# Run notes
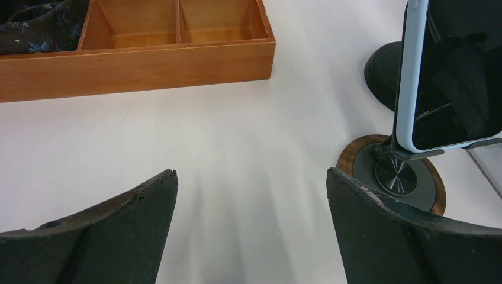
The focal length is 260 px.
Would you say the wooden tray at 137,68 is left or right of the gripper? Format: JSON {"result": "left"}
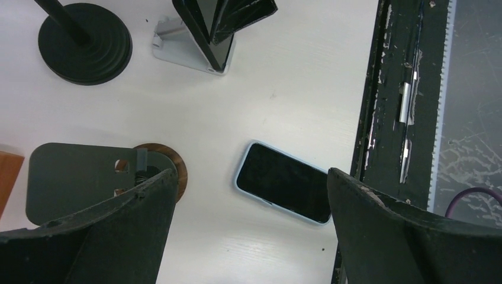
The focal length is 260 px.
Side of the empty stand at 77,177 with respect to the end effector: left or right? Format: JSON {"result": "left"}
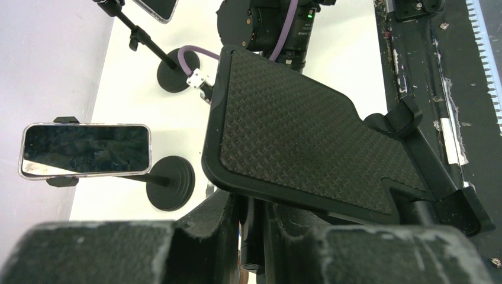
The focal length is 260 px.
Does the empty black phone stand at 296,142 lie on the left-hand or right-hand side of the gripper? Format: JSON {"result": "right"}
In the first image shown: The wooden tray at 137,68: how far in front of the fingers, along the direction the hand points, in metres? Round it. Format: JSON {"result_m": 0.12}
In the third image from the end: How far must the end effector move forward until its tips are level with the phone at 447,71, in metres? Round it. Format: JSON {"result_m": 0.04}
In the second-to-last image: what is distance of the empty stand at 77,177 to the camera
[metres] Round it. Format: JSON {"result_m": 0.22}
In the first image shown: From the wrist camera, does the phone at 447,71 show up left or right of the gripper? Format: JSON {"result": "right"}
